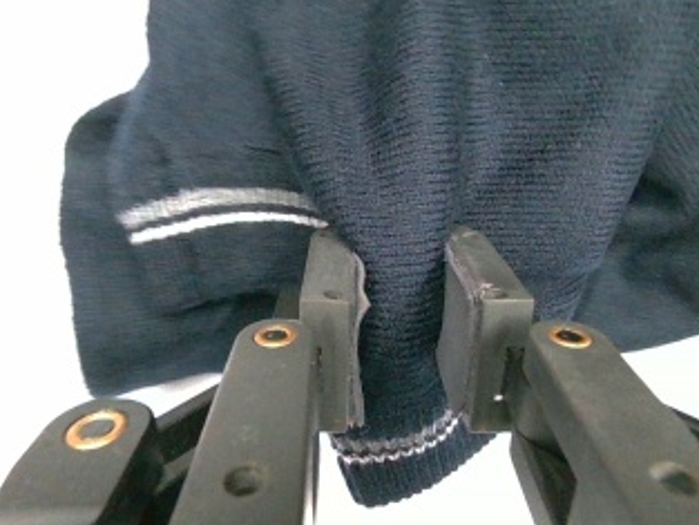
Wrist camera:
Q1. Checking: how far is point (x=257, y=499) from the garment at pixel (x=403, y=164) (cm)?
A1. 6.8 cm

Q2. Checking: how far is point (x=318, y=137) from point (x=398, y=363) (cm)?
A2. 5.0 cm

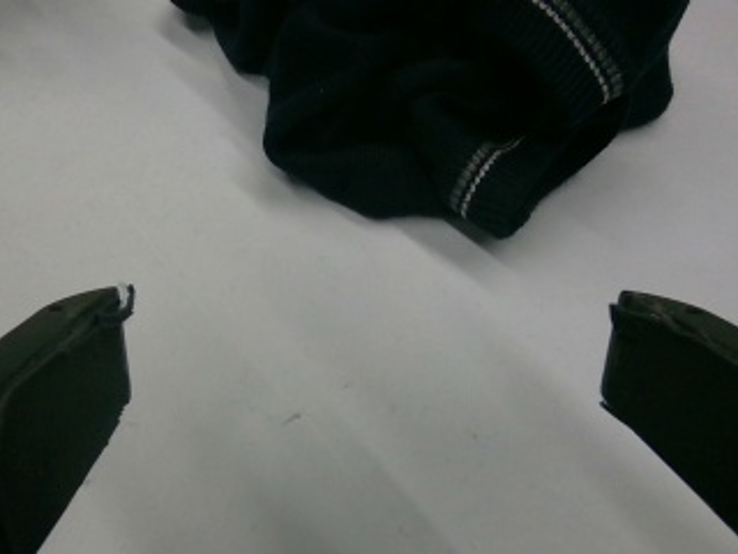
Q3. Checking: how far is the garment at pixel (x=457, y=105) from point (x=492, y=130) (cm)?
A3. 1.6 cm

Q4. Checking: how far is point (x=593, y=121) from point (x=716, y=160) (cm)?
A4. 8.7 cm

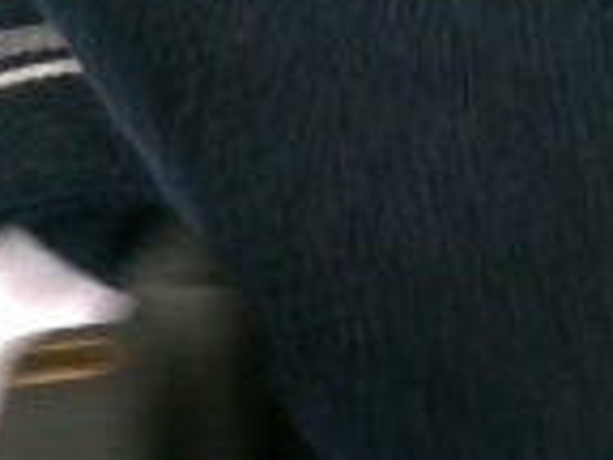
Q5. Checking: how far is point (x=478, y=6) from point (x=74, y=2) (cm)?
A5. 3.5 cm

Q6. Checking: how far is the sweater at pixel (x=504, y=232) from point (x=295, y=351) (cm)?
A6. 2.1 cm

